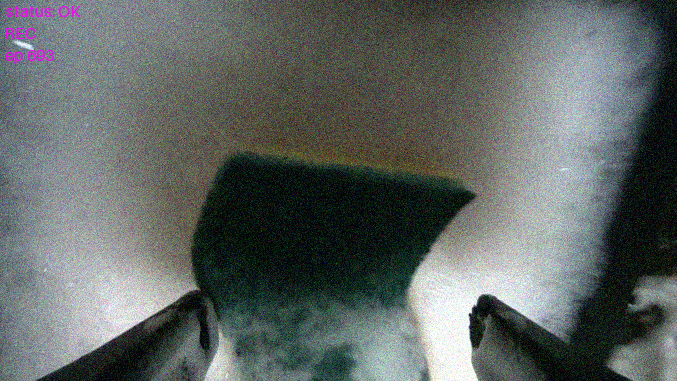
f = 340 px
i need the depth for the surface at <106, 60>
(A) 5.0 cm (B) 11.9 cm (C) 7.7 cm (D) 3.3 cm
(C)
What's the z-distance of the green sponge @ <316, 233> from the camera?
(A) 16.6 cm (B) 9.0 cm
(B)
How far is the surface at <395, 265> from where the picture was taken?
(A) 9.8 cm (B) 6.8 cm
(A)
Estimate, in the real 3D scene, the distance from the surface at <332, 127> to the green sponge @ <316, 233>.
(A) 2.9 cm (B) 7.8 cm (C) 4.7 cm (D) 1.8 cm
(A)
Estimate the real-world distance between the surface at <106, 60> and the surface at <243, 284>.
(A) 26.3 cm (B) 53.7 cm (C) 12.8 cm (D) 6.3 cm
(D)
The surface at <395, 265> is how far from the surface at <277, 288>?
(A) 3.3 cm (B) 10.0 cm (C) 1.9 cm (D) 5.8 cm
(A)
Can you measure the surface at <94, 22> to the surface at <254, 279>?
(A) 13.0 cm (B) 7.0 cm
(B)
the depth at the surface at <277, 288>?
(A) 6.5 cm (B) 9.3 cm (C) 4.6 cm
(B)
